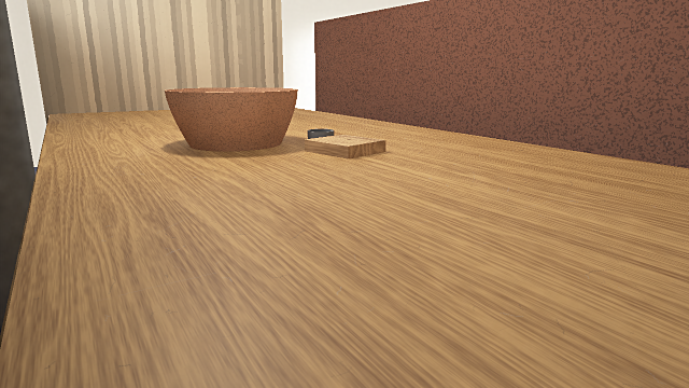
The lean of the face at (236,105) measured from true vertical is 12 degrees.
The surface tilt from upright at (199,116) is 18 degrees.
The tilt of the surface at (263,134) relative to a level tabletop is 66 degrees.
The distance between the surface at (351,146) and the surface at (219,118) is 22.1 cm.
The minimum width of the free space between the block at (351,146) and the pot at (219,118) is 5.9 cm.
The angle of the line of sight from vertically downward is 75 degrees.
